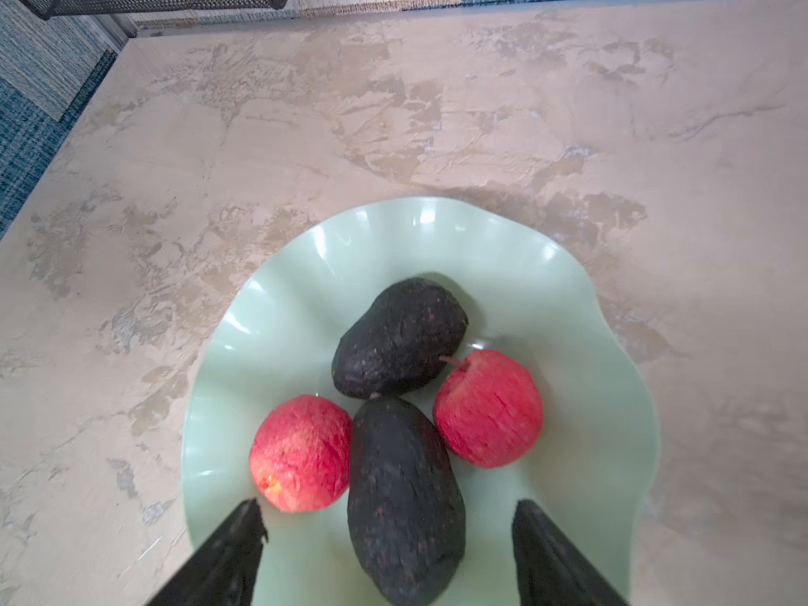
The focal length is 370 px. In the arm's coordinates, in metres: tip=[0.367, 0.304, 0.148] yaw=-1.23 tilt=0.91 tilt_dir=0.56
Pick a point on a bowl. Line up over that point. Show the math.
Bowl: pixel (598, 426)
Spot straight below the gripper: (429, 511)
Gap right in the picture ≈ 0.077 m
Gap up in the picture ≈ 0.032 m
Picture right, in the arm's axes = (cos(yaw), sin(yaw)) = (cos(-1.23), sin(-1.23)) = (0.334, -0.942)
Picture up, in the arm's axes = (-sin(yaw), cos(yaw)) = (0.942, 0.334)
Move = gap right × picture right + gap up × picture up = 0.077 × (0.334, -0.942) + 0.032 × (0.942, 0.334) = (0.056, -0.062) m
New position = tip + move = (0.367, 0.304) + (0.056, -0.062) = (0.423, 0.242) m
Distance to move = √(0.056² + (-0.062)²) = 0.084 m
Lined up to begin with (within 0.02 m)? 0.084 ≥ 0.02, so no
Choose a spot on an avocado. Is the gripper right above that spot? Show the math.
Avocado: pixel (404, 521)
Spot straight below the gripper: (429, 511)
Gap right in the picture ≈ -0.011 m
Gap up in the picture ≈ -0.004 m
Picture right, in the arm's axes = (cos(yaw), sin(yaw)) = (cos(-1.23), sin(-1.23)) = (0.334, -0.942)
Picture up, in the arm's axes = (-sin(yaw), cos(yaw)) = (0.942, 0.334)
Move = gap right × picture right + gap up × picture up = -0.011 × (0.334, -0.942) + (-0.004) × (0.942, 0.334) = (-0.007, 0.009) m
New position = tip + move = (0.367, 0.304) + (-0.007, 0.009) = (0.360, 0.313) m
Distance to move = √((-0.007)² + 0.009²) = 0.011 m
Lined up (within 0.02 m)? 0.011 < 0.02, so yes
